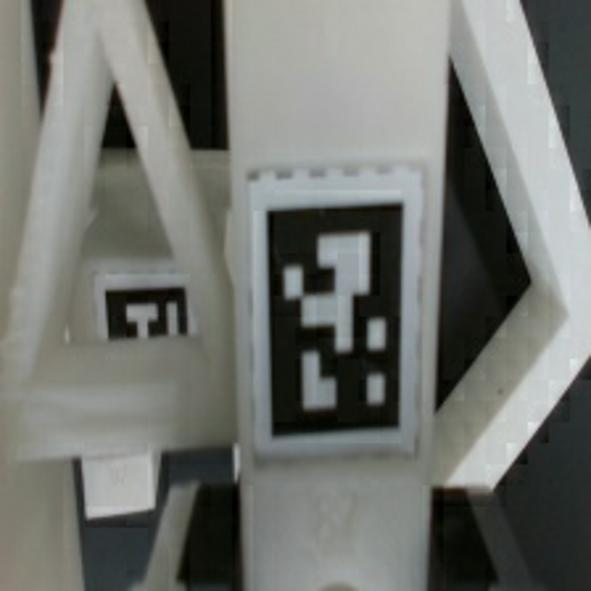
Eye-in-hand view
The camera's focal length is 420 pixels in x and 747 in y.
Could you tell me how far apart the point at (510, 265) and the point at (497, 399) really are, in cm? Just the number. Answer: 4
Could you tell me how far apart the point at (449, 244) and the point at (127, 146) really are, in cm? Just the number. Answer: 16
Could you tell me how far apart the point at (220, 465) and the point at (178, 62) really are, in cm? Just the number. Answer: 12
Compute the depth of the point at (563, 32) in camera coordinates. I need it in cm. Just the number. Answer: 21
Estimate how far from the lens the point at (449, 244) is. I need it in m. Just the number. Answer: 0.22
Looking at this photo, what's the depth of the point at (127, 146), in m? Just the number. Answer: 0.19
